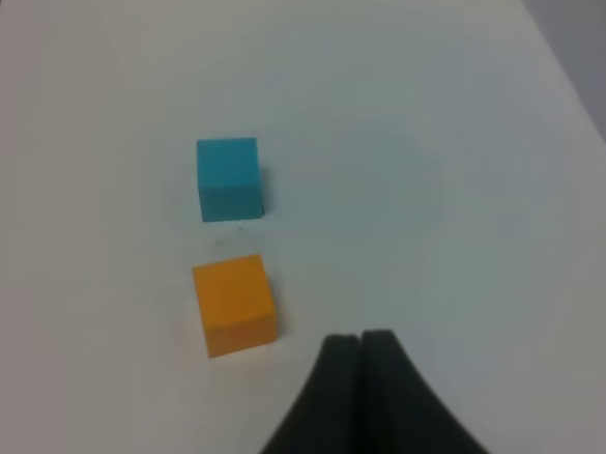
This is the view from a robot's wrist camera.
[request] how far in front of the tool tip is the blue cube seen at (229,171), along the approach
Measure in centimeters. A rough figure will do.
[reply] 30 cm.
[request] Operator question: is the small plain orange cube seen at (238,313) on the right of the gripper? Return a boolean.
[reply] False
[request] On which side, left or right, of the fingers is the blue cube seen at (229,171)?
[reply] Left.
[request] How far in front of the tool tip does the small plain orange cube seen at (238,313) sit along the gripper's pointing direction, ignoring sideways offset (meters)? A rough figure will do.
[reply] 0.20 m.
